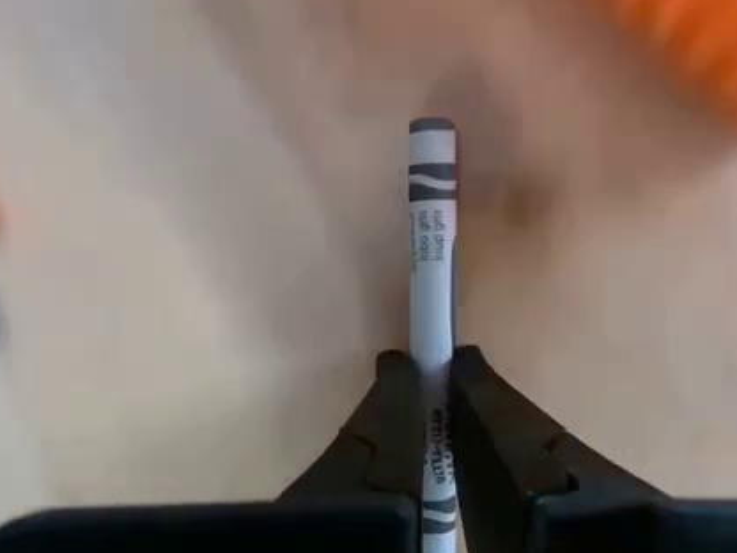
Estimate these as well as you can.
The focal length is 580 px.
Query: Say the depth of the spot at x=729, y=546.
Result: around 34 mm
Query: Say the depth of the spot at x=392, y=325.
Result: around 92 mm
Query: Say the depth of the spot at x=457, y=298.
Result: around 86 mm
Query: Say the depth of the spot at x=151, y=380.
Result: around 101 mm
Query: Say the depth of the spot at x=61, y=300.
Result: around 103 mm
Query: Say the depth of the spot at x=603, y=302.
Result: around 85 mm
